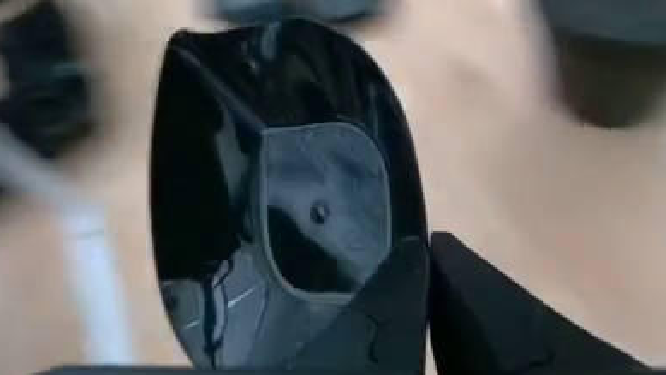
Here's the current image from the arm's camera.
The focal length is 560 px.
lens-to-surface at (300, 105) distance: 138 millimetres.
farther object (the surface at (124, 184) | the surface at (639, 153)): The surface at (124, 184).
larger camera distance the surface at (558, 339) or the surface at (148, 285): The surface at (148, 285).
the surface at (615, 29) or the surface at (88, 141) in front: The surface at (615, 29).
